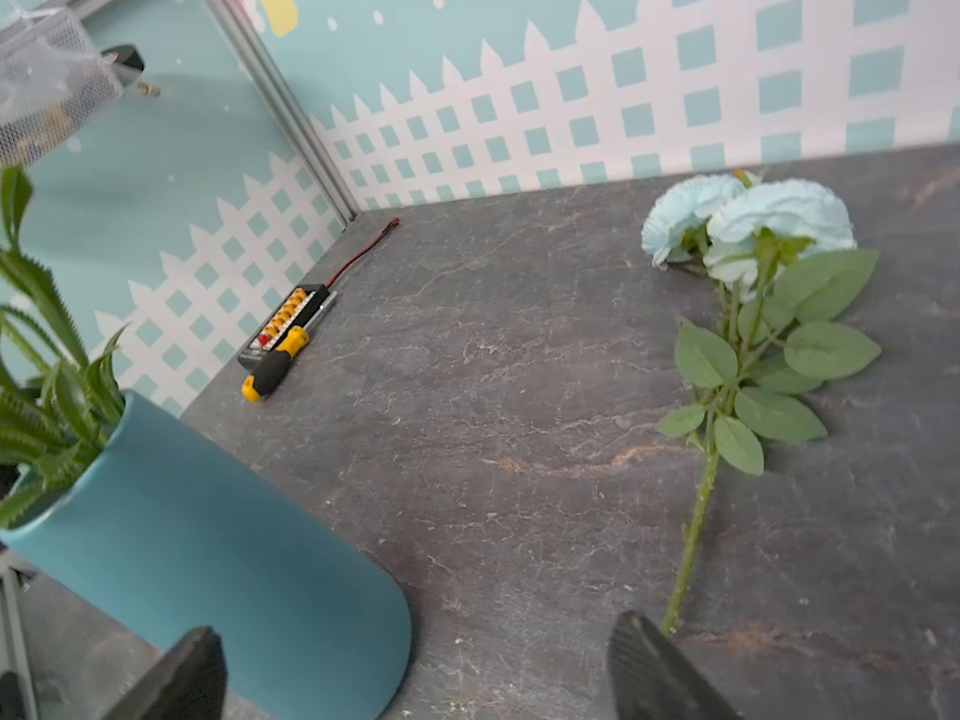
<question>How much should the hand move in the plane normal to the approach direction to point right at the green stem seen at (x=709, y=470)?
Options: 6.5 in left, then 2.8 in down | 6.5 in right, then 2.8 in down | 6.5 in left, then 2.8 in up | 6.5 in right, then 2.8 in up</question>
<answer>6.5 in right, then 2.8 in down</answer>
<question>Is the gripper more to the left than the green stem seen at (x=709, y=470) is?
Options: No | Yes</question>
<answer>Yes</answer>
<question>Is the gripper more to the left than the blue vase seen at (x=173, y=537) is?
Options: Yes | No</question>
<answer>No</answer>
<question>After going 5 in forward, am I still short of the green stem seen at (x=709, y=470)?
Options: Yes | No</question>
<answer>Yes</answer>
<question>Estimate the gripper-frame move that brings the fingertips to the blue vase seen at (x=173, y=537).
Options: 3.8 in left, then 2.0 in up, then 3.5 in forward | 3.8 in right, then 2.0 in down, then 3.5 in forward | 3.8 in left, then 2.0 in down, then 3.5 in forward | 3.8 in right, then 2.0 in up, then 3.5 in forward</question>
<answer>3.8 in left, then 2.0 in down, then 3.5 in forward</answer>
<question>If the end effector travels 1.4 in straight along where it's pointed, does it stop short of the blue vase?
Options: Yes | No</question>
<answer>Yes</answer>
